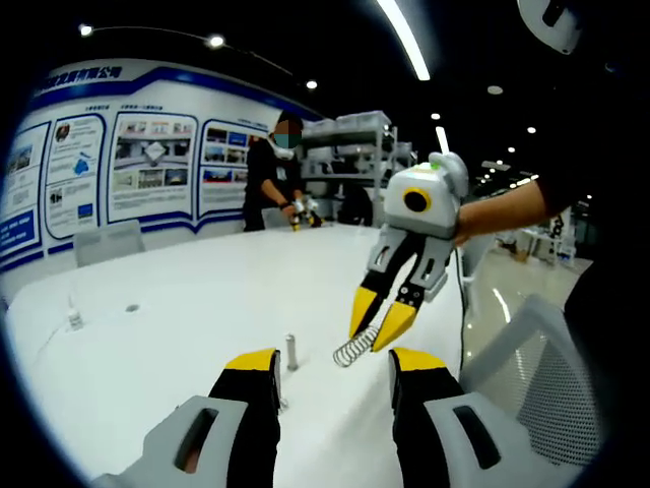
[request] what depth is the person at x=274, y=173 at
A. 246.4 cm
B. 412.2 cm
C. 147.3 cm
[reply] C
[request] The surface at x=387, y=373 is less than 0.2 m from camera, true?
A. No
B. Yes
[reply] A
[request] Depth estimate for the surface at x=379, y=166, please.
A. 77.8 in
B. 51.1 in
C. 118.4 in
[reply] A
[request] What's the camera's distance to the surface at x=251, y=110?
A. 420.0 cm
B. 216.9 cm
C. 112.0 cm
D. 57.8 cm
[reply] B
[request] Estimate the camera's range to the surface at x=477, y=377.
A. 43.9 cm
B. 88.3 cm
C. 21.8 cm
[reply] C
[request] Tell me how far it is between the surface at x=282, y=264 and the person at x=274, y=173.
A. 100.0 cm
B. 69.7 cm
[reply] A
